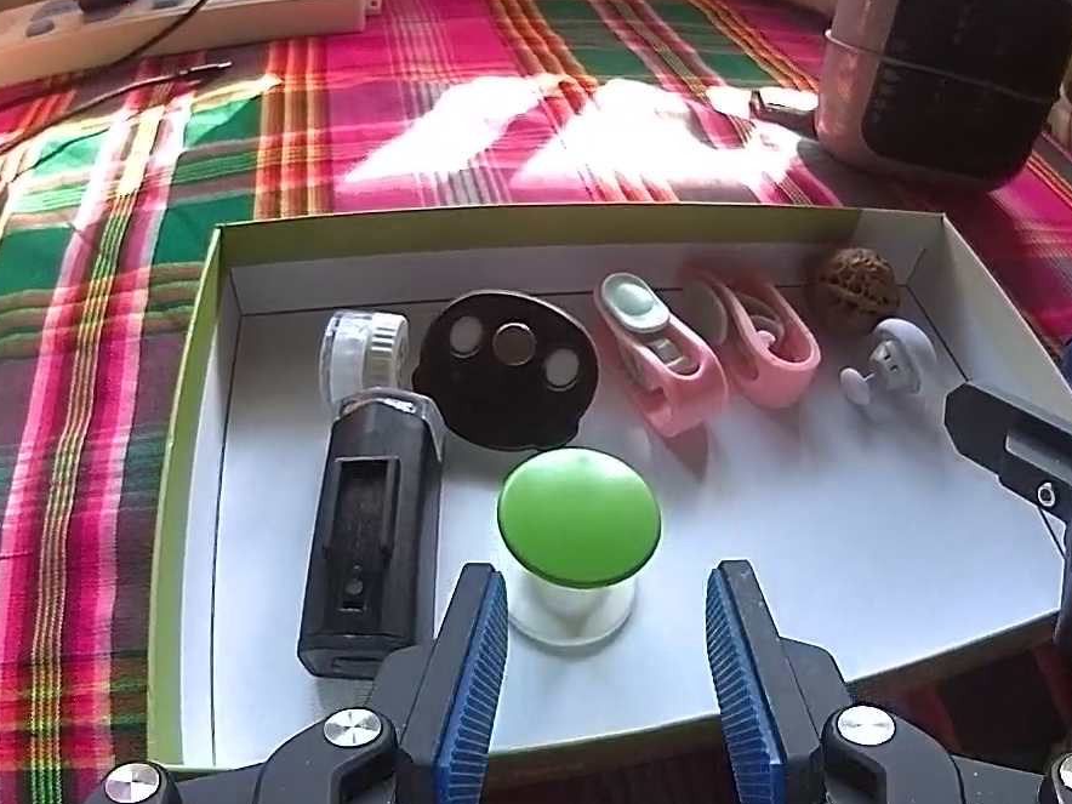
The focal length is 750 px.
### How wide do my fingers need to spread to hold the green knob at (575,513)? Report lengths in centimeters.
It's about 3.3 cm across.

### Say the depth of the box at (884,546). Report lengths in centimeters.
I'd estimate 19.5 cm.

### What is the depth value of the green knob at (575,513)? Report lengths in centimeters.
Around 15.1 cm.

